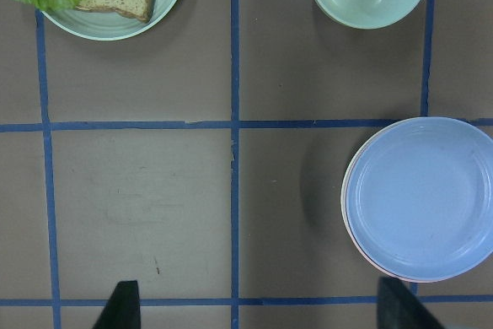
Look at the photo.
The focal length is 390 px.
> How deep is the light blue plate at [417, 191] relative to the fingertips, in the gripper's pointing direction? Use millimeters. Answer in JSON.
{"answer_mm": 343}
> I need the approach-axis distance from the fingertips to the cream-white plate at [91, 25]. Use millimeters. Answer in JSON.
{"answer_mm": 335}
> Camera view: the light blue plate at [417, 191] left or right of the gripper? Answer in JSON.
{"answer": "right"}
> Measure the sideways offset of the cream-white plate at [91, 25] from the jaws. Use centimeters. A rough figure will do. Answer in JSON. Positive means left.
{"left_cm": 18}
